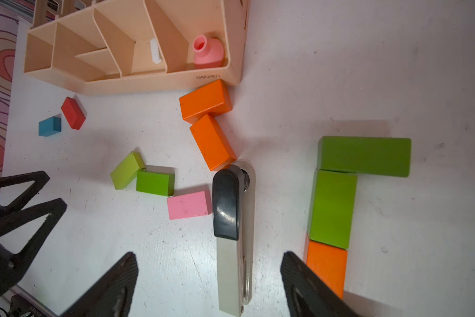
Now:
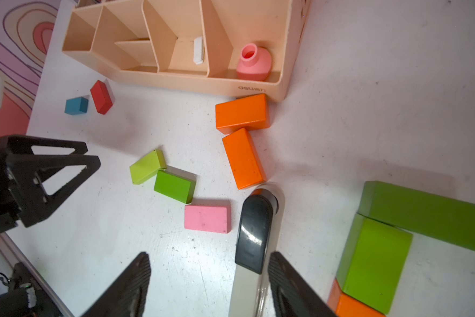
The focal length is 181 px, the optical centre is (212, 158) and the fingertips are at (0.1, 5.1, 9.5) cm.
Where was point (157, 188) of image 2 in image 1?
[139, 188]
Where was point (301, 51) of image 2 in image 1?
[248, 36]
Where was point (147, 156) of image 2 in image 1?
[125, 160]
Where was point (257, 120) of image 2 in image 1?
[217, 104]
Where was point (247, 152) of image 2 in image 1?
[213, 135]
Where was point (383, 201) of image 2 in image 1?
[332, 152]
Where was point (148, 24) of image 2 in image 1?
[103, 33]
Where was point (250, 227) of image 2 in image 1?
[221, 200]
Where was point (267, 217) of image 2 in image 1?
[234, 187]
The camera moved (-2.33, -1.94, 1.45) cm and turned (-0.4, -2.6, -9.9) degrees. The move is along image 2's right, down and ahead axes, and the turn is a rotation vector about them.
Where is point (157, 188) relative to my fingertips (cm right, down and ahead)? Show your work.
In image 1: (139, 188)
Lens distortion: small
Without the rotation = (139, 188) rotated by (0.4, 2.6, 9.9) degrees = (145, 174)
Shift in y = 174 - 188 = -14 px
Pixels from centre = 174 - 158 = 16 px
Depth = (focal length × move down - pixels from centre × move ahead) / shift = (181 × (-1.94) - 16 × 1.45) / (-14) = (-351.14 - 23.2) / (-14) = -374.34 / (-14) = 26.7 cm
Right of the camera ≈ -8.0 cm
Down from the camera ≈ 4.1 cm
From the fingertips = (right, down, depth) - fingertips = (-8.0, 4.1, 26.7) - (0.1, 5.1, 9.5) = (-8.1, -1.0, 17.2) cm
If I closed now, would that point be between the fingertips? no
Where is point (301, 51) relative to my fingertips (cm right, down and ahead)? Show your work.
In image 1: (248, 36)
Lens distortion: small
Without the rotation = (248, 36) rotated by (0.4, 2.6, 9.9) degrees = (278, 41)
Shift in x = 278 - 301 = -23 px
Pixels from centre = 278 - 212 = 66 px
Depth = (focal length × move right - pixels from centre × move ahead) / shift = (181 × (-2.33) - 66 × 1.45) / (-23) = (-421.73 - 95.7) / (-23) = -517.43 / (-23) = 22.5 cm
Right of the camera ≈ 11.1 cm
Down from the camera ≈ -12.4 cm
From the fingertips = (right, down, depth) - fingertips = (11.1, -12.4, 22.5) - (0.1, 5.1, 9.5) = (11.0, -17.5, 13.0) cm
If I closed now, would that point be between the fingertips? no
